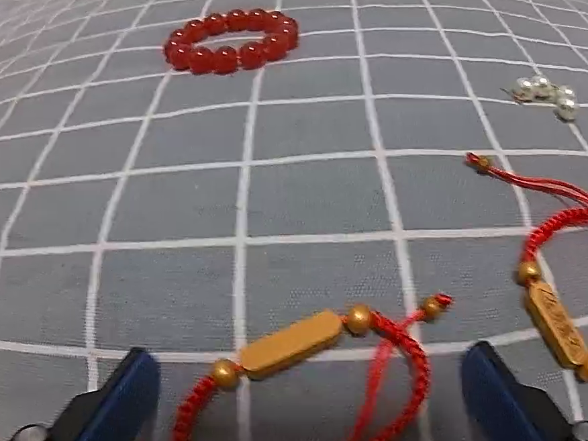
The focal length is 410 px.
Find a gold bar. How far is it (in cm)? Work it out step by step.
Location: (286, 347)
Edge pixels: (242, 367), (342, 322)
Size in pixels = √((342 − 242)² + (367 − 322)²) = 110 px
Real size ≈ 2.9 cm
Distance from the camera = focal length × real size / size in pixels = 410 × 2.9 / 110 = 10.8 cm
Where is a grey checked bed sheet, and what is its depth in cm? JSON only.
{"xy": [104, 201], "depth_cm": 14.4}
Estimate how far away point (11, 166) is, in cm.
15.9
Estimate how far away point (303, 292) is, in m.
0.121
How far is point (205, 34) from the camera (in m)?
0.216
